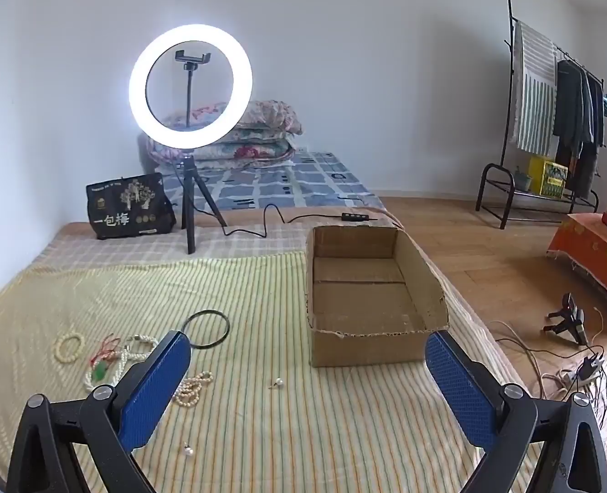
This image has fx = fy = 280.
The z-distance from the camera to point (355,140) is 173cm.
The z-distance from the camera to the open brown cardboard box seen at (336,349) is 29cm.
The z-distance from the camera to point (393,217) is 75cm.
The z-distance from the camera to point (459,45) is 138cm.
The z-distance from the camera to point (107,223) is 58cm.
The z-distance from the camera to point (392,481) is 18cm.
